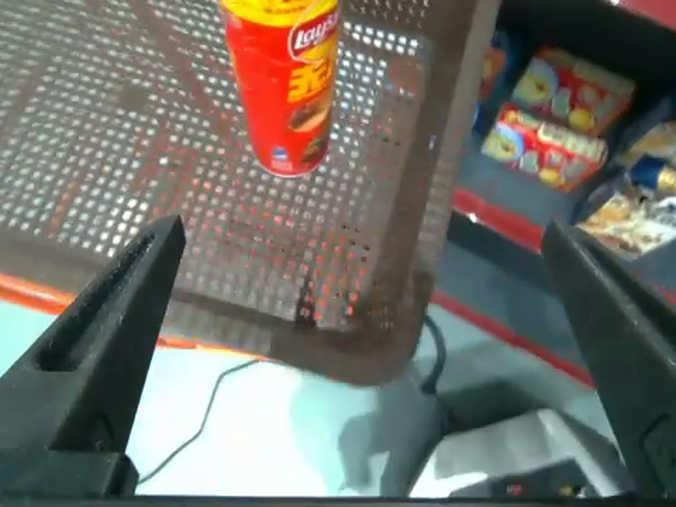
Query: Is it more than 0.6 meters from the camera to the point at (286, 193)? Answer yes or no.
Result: No
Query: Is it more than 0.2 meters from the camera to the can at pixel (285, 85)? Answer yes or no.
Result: Yes
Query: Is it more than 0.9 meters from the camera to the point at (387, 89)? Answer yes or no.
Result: No
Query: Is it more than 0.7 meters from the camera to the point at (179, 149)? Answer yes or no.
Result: No
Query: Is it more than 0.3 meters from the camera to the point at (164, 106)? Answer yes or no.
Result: Yes
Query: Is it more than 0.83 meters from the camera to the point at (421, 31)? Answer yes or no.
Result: No
